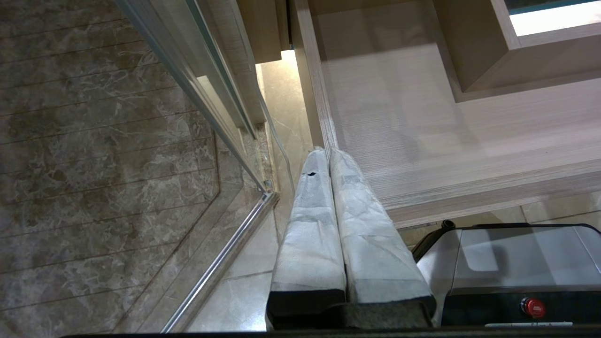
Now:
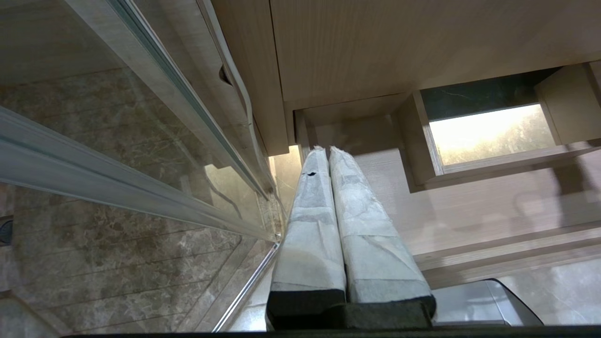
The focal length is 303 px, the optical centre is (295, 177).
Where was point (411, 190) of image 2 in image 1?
[457, 99]
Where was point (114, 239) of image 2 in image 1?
[54, 191]
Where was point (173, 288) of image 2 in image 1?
[128, 253]
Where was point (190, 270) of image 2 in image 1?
[151, 230]
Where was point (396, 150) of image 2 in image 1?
[434, 47]
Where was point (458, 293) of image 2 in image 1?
[534, 245]
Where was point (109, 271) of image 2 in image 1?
[45, 232]
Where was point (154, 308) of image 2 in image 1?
[102, 279]
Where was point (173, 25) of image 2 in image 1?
out of view
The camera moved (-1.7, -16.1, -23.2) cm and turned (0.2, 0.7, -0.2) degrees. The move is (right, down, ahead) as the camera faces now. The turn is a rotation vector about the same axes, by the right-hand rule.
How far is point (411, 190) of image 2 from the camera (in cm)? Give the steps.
Same point in image 1: (457, 99)
Lens distortion: small
Corrected for the turn = (457, 99) rotated by (-0.2, -0.7, 0.2) degrees = (452, 101)
Disparity in y = 101 - 190 = -89 px
Pixels from centre = 101 - 177 = -76 px
Depth = (focal length * move down - pixels from centre * move ahead) / disparity = (303 * (-16.1) - (-76) * (-23.2)) / (-89) = (-4878.3 - 1763.2) / (-89) = -6641.5 / (-89) = 74.6 cm
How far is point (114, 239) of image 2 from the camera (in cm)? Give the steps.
Same point in image 1: (54, 191)
Lens distortion: small
Corrected for the turn = (54, 191) rotated by (-0.2, -0.7, 0.2) degrees = (48, 191)
Disparity in x = 48 - 114 = -66 px
Pixels from centre = 48 - 295 = -247 px
Depth = (focal length * move right - pixels from centre * move ahead) / disparity = (303 * (-1.7) - (-247) * (-23.2)) / (-66) = (-515.1 - 5730.4) / (-66) = -6245.5 / (-66) = 94.6 cm
